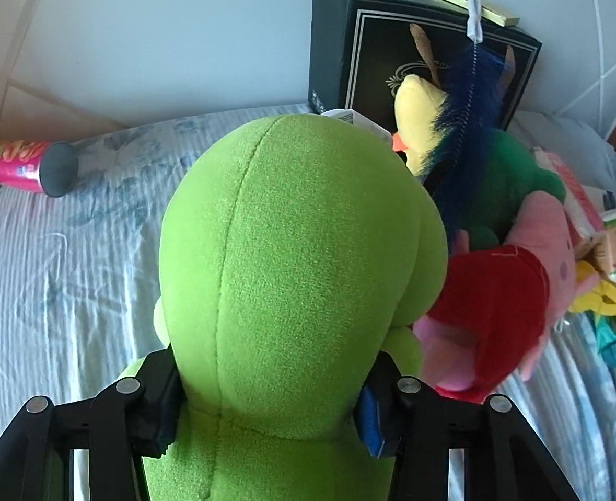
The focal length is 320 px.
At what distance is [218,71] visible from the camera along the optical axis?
1.186 ft

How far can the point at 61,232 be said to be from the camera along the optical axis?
0.275 metres

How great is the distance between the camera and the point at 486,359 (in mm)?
157

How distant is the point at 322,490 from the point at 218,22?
428 mm

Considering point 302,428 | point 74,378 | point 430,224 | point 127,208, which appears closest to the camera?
point 302,428

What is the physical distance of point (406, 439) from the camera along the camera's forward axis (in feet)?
0.215

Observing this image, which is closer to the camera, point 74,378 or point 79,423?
point 79,423

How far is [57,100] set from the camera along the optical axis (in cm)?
30.8

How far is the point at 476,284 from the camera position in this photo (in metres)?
0.181

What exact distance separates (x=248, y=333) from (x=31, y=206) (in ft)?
1.299

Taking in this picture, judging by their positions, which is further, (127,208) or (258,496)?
(127,208)

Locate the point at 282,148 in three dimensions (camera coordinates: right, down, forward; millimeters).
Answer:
(-7, -30, 91)

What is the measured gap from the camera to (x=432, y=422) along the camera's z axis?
6.8 cm

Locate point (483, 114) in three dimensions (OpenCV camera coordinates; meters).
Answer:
(0.156, -0.114, 0.233)

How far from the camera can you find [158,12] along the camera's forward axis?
271 millimetres

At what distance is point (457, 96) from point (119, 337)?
1.139 feet

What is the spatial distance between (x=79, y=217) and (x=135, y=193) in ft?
0.235

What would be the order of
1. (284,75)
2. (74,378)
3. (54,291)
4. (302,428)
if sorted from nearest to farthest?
(302,428)
(74,378)
(54,291)
(284,75)

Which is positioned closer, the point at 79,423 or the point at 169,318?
the point at 79,423

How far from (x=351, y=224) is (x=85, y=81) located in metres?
0.431

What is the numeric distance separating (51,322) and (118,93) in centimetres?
30.6

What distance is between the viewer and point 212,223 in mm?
83

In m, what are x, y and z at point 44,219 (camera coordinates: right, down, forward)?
(-0.303, -0.033, 0.282)
